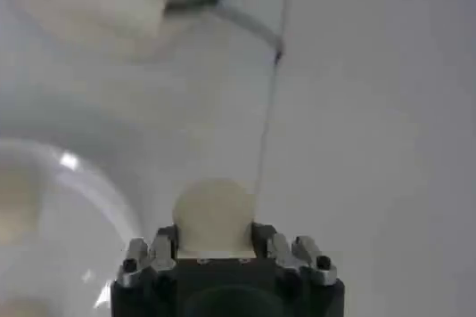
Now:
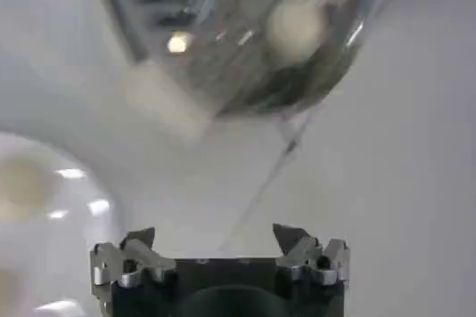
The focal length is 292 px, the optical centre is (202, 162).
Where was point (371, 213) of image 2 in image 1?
[389, 101]
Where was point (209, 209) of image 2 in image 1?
[219, 156]
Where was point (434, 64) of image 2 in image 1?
out of view
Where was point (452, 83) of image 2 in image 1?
out of view
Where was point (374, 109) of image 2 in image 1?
out of view
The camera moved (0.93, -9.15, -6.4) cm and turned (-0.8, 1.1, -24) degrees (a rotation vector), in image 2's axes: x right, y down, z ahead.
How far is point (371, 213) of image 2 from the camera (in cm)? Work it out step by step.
Same point in image 1: (389, 101)
Lens distortion: small
With the camera's turn undone = (389, 101) rotated by (0.8, -1.1, 24) degrees = (391, 177)
Parallax in y = 177 − 213 = -36 px
Pixels from centre = 177 − 162 = 15 px
Depth = (focal length × move down − pixels from centre × move ahead) / parallax = (292 × (-9.15) − 15 × (-6.4)) / (-36) = (-2671.8 − (-96)) / (-36) = -2575.8 / (-36) = 71.6 cm
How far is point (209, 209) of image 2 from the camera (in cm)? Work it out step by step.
Same point in image 1: (219, 156)
Lens distortion: small
With the camera's turn undone = (219, 156) rotated by (0.8, -1.1, 24) degrees = (215, 158)
Parallax in y = 158 − 209 = -51 px
Pixels from centre = 158 − 162 = -4 px
Depth = (focal length × move down − pixels from centre × move ahead) / parallax = (292 × (-9.15) − (-4) × (-6.4)) / (-51) = (-2671.8 − 25.6) / (-51) = -2697.4 / (-51) = 52.9 cm
